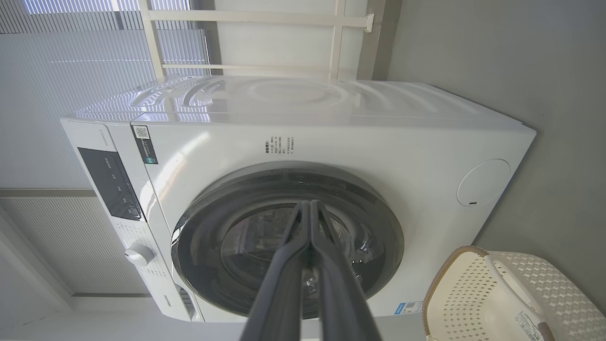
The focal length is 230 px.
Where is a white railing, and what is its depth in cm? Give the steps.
Position in the image: (337, 20)
Edges: (147, 40), (341, 40)
Apparent size = 341 - 147 = 194 px
Physical size ≈ 79.4 cm
Depth = focal length * physical size / apparent size = 230 * 79.4 / 194 = 94.1 cm
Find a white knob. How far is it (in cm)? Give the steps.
Position in the image: (139, 255)
Edges: (130, 246), (148, 263)
Apparent size = sqrt((148 - 130)^2 + (263 - 246)^2) = 25 px
Physical size ≈ 5.2 cm
Depth = focal length * physical size / apparent size = 230 * 5.2 / 25 = 47.8 cm
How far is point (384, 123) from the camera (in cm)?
36.3
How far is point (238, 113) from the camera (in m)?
0.37
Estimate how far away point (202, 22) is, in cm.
94.5
